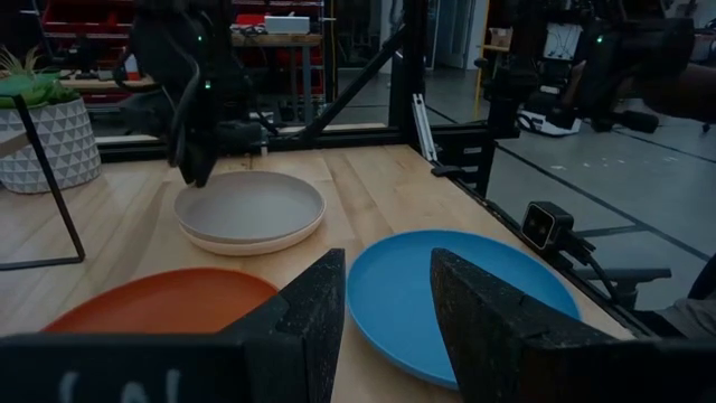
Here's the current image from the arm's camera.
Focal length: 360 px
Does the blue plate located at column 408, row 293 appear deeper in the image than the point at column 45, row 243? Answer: no
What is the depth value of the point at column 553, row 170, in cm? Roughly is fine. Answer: 295 cm
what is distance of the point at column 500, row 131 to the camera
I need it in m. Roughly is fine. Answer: 0.85 m
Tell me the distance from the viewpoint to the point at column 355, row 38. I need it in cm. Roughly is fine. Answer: 487 cm
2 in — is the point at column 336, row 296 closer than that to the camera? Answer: no
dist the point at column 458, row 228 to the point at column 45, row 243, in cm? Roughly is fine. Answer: 50 cm
